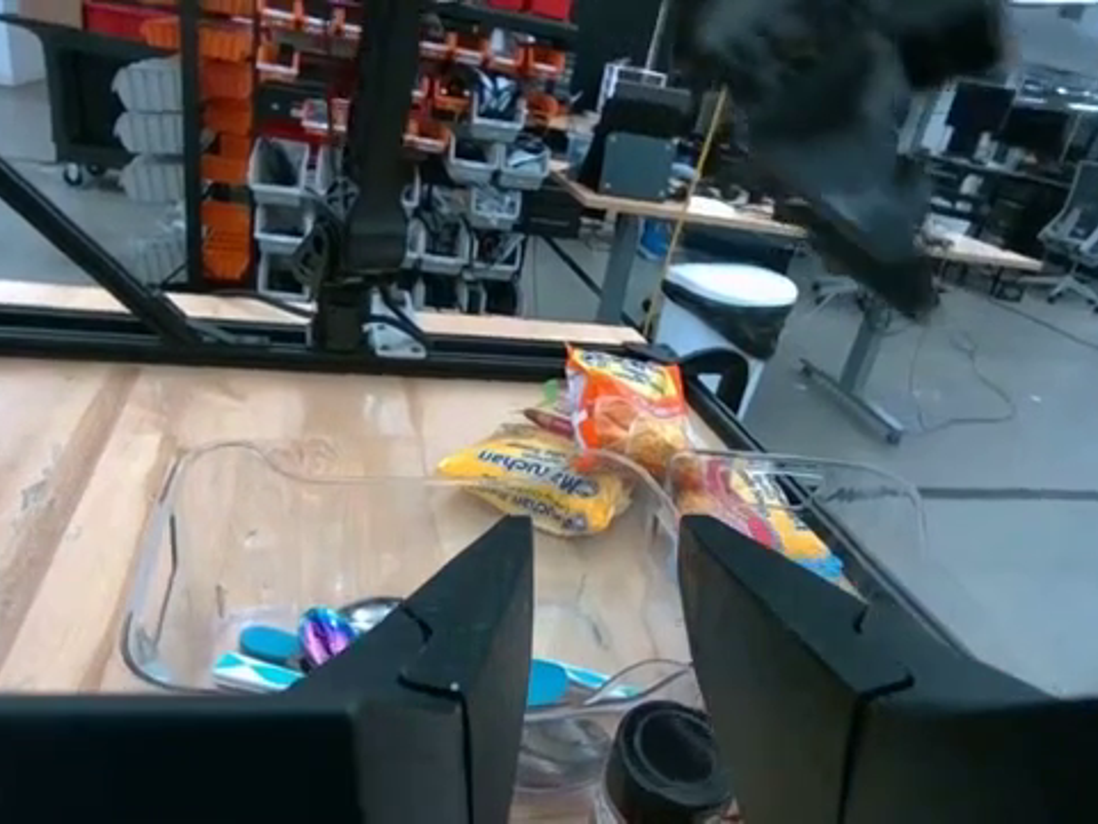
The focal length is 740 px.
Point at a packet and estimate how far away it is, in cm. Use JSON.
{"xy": [570, 500], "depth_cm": 51.9}
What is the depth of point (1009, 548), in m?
2.243
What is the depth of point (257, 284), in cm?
236.1
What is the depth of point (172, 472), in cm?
51.9
